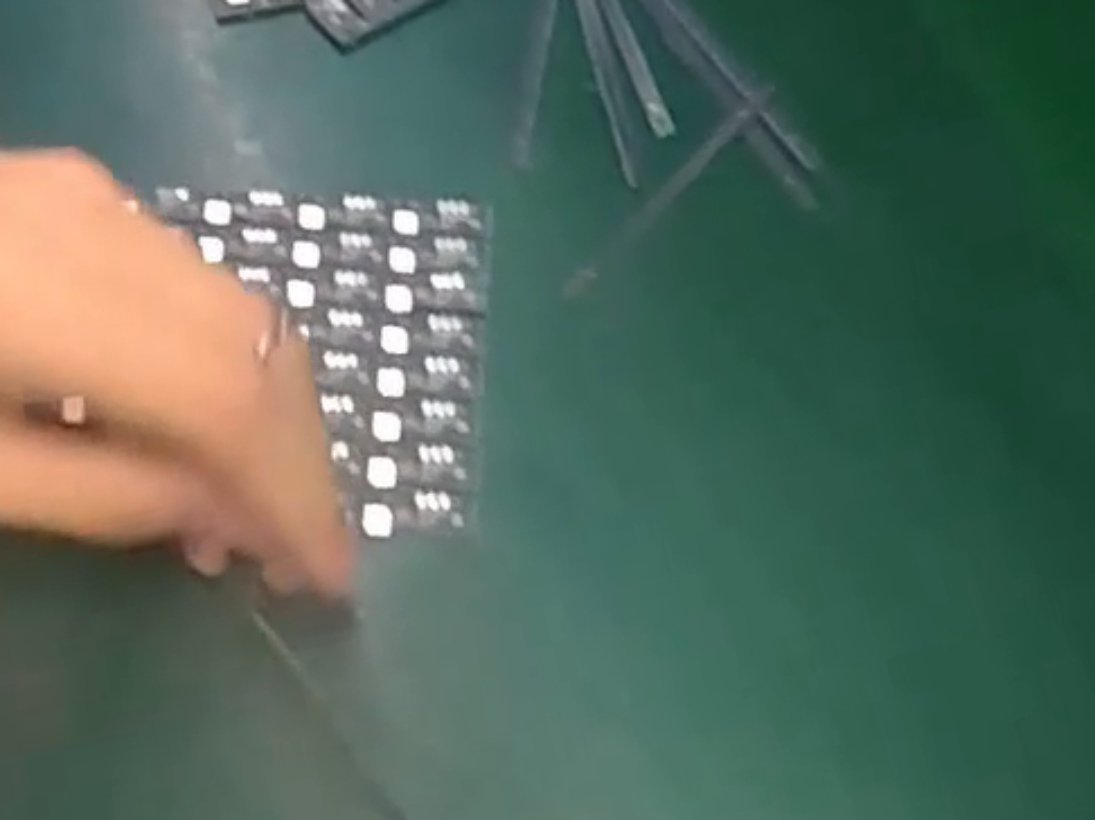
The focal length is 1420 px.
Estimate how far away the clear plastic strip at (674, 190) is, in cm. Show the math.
Edge pixels: (562, 291), (757, 109)
Real size ≈ 7.2 cm
Size in pixels = sqrt((757 - 562)^2 + (291 - 109)^2) = 267 px
Depth = focal length * real size / size in pixels = 1420 * 7.2 / 267 = 38.3 cm
